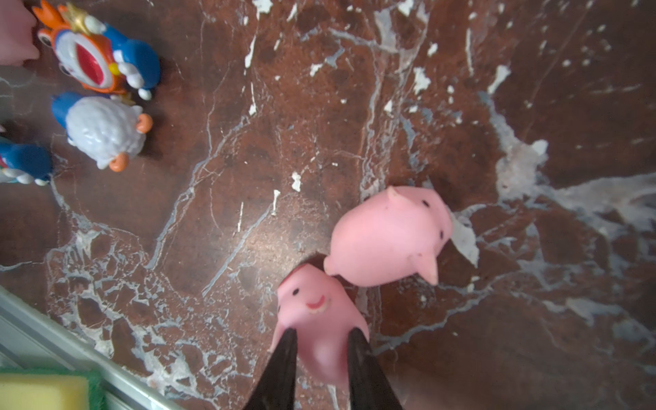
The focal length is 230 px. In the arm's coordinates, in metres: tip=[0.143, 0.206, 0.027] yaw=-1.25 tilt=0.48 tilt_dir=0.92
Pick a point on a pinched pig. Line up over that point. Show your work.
Pinched pig: pixel (311, 301)
Where the gripper would land: (317, 338)
Gap right in the picture ≈ -0.002 m
Gap up in the picture ≈ 0.016 m
Picture right, in the arm's axes = (cos(yaw), sin(yaw)) = (cos(-1.25), sin(-1.25)) = (0.315, -0.949)
Picture up, in the arm's axes = (-sin(yaw), cos(yaw)) = (0.949, 0.315)
Move = gap right × picture right + gap up × picture up = -0.002 × (0.315, -0.949) + 0.016 × (0.949, 0.315) = (0.015, 0.007) m
Target = tip + move = (0.143, 0.206) + (0.015, 0.007) = (0.158, 0.213) m
Length of the move = √(0.015² + 0.007²) = 0.017 m
Already lined up (within 0.02 m)? 0.017 < 0.02, so yes
